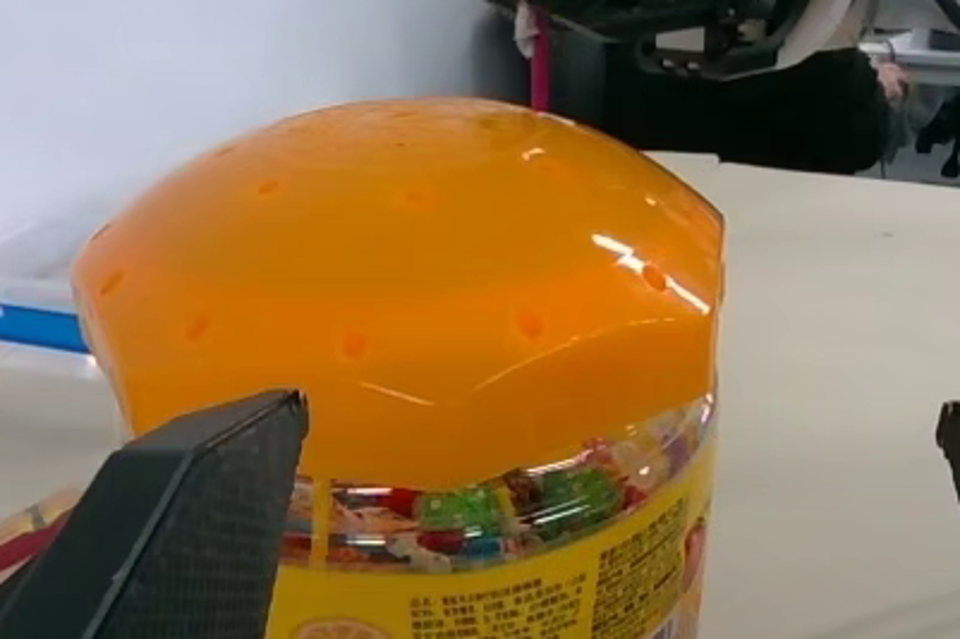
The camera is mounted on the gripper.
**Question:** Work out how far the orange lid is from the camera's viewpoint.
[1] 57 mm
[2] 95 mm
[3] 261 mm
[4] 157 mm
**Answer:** 4

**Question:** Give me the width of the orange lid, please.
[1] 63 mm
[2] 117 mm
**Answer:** 2

